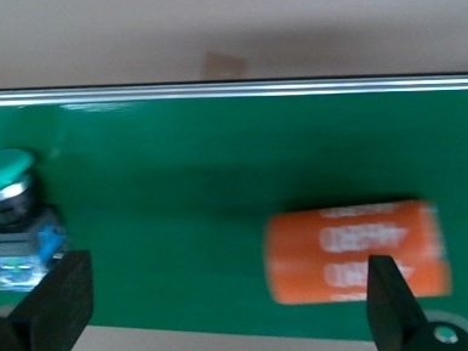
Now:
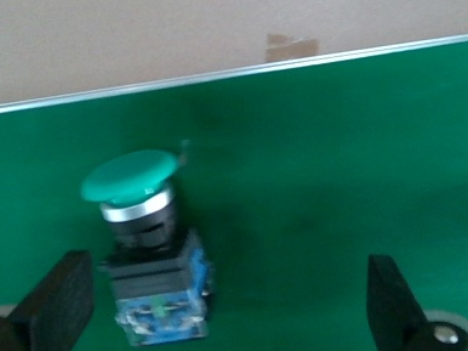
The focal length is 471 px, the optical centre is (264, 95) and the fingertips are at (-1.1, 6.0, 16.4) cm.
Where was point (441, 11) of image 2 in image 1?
[356, 48]
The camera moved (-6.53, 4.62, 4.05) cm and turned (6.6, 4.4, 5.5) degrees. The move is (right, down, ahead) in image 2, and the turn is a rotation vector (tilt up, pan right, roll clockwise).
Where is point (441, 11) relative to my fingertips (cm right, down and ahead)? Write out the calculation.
In image 1: (356, 48)
Lens distortion: small
With the camera's turn undone = (356, 48) rotated by (-6.6, -4.4, -5.5) degrees = (316, 96)
Disparity in x = 316 - 441 = -125 px
Pixels from centre = 316 - 264 = 52 px
Depth = (focal length * move right - pixels from centre * move ahead) / disparity = (471 * (-6.53) - 52 * 4.05) / (-125) = (-3075.63 - 210.6) / (-125) = -3286.23 / (-125) = 26.3 cm
Right of the camera = (x - centre x) * depth / focal length = (441 - 264) * 26.3 / 471 = 9.9 cm
Down from the camera = (y - centre y) * depth / focal length = (11 - 95) * 26.3 / 471 = -4.7 cm
From the fingertips = (right, down, depth) - fingertips = (9.9, -4.7, 26.3) - (-1.1, 6.0, 16.4) = (11.0, -10.7, 9.9) cm
Between the fingers? no
